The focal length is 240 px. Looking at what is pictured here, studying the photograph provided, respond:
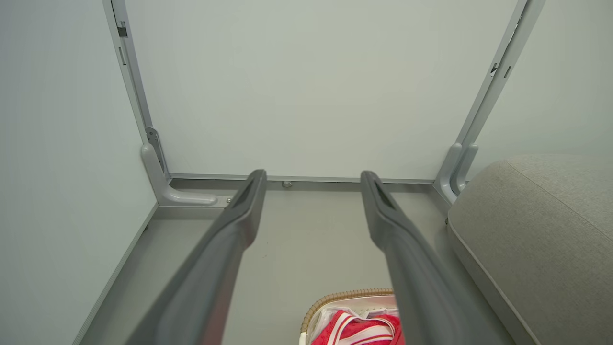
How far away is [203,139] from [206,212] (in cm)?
21.1

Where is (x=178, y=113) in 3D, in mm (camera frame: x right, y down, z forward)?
(-340, -137, 618)

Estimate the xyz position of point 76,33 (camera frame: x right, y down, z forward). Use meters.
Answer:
(-0.347, -0.198, 0.330)

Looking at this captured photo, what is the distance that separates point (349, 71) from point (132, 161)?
556 millimetres

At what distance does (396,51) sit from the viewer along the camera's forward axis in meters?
0.597

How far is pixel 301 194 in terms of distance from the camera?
822mm

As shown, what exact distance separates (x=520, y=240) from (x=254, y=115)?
65.6 cm

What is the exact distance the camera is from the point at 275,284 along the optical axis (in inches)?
21.61

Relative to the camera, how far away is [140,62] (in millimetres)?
541

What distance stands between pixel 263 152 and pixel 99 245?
0.433 metres

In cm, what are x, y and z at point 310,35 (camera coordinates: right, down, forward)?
(0.9, -30.7, 55.5)

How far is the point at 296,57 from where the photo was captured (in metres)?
0.578

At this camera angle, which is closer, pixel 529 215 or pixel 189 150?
pixel 529 215

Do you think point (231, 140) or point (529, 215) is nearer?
point (529, 215)

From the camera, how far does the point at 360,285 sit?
0.567 meters

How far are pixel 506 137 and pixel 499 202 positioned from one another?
0.442 metres

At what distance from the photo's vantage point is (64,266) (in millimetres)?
332

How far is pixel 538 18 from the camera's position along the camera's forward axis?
58.3 cm

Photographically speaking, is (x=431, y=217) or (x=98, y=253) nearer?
(x=98, y=253)

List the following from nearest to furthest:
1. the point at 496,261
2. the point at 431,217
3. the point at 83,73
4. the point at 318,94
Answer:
the point at 83,73 → the point at 496,261 → the point at 318,94 → the point at 431,217

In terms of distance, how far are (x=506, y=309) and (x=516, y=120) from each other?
1.976ft

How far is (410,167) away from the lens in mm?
813

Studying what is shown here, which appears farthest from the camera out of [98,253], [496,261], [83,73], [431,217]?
[431,217]
